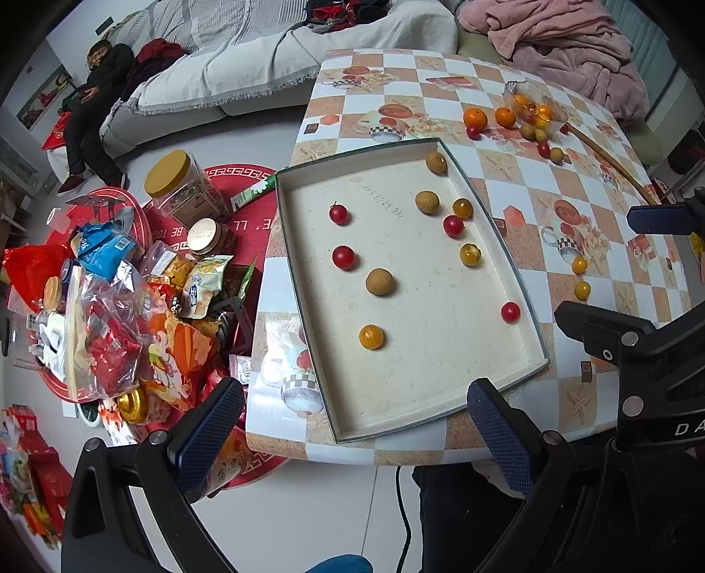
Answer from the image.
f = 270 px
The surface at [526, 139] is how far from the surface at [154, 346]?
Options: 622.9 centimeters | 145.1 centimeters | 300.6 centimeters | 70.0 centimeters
70.0 centimeters
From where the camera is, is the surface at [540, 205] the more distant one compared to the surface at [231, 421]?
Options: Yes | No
Yes
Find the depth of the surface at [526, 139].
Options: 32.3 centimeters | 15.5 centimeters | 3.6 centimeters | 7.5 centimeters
32.3 centimeters
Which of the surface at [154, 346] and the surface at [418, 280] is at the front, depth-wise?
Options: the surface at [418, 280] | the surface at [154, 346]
the surface at [418, 280]
